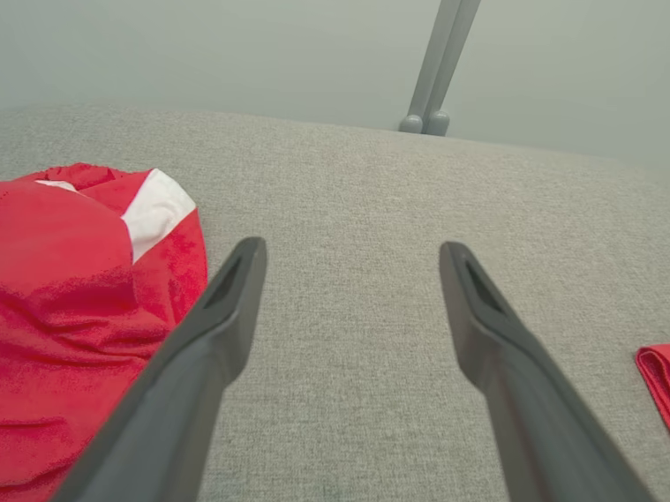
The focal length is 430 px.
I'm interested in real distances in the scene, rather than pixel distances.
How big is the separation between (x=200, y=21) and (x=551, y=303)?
560mm

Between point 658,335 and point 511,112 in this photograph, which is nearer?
point 658,335

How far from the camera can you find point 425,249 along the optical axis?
0.985 ft

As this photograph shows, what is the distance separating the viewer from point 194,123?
1.254ft

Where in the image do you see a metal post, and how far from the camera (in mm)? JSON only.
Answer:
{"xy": [449, 26], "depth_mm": 629}

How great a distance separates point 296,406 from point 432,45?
23.94 inches

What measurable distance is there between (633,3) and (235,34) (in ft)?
2.025

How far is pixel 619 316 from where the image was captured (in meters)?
0.285

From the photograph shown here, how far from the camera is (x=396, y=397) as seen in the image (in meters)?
0.223

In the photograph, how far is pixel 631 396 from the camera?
0.804ft

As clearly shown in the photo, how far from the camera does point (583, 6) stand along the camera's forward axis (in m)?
0.638

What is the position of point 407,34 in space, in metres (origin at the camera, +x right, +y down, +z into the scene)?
(0.107, -0.324, 0.627)

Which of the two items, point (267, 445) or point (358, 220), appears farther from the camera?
point (358, 220)

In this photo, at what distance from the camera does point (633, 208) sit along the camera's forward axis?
1.279 feet

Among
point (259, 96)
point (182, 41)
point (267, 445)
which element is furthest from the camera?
point (259, 96)

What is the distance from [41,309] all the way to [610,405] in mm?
283

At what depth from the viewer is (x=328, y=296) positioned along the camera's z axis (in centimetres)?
25.8

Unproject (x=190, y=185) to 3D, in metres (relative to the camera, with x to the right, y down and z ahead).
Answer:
(-0.105, -0.047, 0.308)
